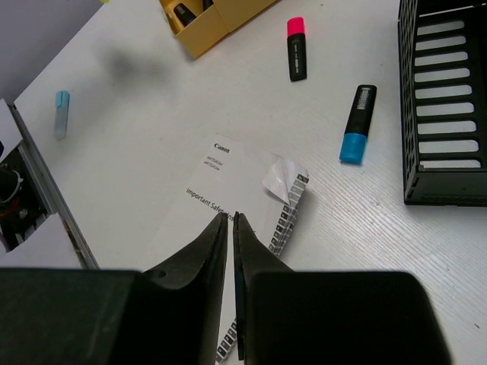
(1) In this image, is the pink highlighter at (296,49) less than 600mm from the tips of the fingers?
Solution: yes
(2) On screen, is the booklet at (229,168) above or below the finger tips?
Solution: In the picture, the booklet at (229,168) is above the finger tips.
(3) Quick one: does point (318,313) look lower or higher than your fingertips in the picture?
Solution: Point (318,313) is lower in the picture.
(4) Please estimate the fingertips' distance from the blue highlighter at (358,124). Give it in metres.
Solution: That's about 0.271m.
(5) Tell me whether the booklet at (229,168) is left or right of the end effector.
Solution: The booklet at (229,168)? left.
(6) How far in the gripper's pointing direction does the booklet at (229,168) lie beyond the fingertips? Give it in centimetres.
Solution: 19.9cm along the approach axis.
